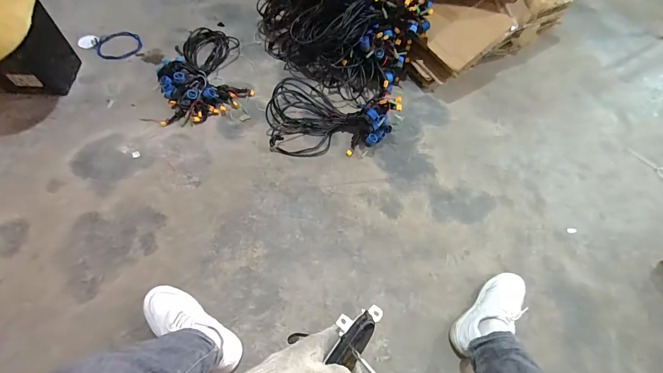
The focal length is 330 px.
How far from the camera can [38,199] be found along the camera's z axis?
3.032ft

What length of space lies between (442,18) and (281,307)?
1.046 m

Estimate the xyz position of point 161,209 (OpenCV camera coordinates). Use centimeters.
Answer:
(-47.4, 6.4, 91.2)

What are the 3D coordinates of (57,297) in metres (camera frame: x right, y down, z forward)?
(-0.677, 0.273, 0.806)

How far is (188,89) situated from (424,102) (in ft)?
2.675

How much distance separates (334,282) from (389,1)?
85.4 cm

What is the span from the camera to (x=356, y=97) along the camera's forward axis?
3.760 feet

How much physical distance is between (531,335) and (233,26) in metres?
1.445

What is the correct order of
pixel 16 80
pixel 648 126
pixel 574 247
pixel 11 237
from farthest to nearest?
pixel 648 126
pixel 16 80
pixel 574 247
pixel 11 237

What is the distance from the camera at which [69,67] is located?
3.779ft

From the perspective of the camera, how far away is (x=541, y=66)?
1.305 m

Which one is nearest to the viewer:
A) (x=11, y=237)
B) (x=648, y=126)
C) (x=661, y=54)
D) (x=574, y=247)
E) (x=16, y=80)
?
(x=11, y=237)

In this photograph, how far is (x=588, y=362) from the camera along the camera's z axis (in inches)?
33.19

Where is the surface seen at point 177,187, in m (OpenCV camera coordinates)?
(-0.448, 0.002, 0.952)

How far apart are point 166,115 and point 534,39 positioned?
139.6 cm

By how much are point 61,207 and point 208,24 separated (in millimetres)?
832

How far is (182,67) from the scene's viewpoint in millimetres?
1111

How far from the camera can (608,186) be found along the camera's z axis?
1074 millimetres

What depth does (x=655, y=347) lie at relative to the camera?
86.3cm

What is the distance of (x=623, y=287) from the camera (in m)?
0.944

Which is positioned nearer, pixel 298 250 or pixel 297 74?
pixel 298 250

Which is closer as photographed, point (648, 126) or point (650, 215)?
point (650, 215)

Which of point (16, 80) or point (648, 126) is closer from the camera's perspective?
point (16, 80)
